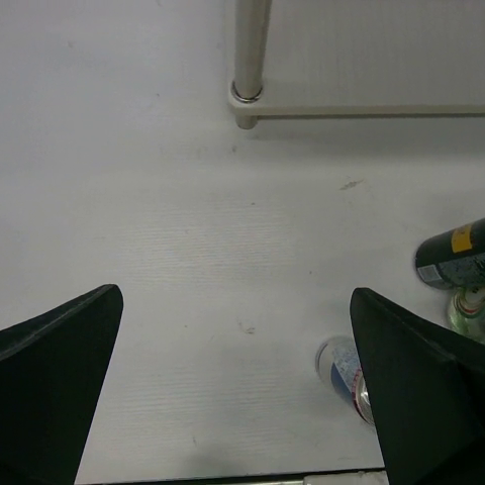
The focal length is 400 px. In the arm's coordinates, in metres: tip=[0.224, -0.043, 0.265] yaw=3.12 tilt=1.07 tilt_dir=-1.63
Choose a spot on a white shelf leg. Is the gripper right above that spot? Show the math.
White shelf leg: at (247, 29)
Spot straight below the gripper: (230, 312)
Offset right in the picture: about 0.007 m
Offset up in the picture: about 0.181 m
Picture right, in the arm's axes = (cos(yaw), sin(yaw)) = (cos(3.12), sin(3.12)) = (-1.000, 0.022)
Picture up, in the arm's axes = (-sin(yaw), cos(yaw)) = (-0.022, -1.000)
Move = offset right * picture right + offset up * picture up = 0.007 * (-1.000, 0.022) + 0.181 * (-0.022, -1.000) = (-0.011, -0.181) m
Goal = tip + move = (0.224, -0.043) + (-0.011, -0.181) = (0.213, -0.224) m
Distance to move = sqrt((-0.011)^2 + (-0.181)^2) = 0.181 m
Lined up (within 0.02 m)? 0.181 >= 0.02, so no
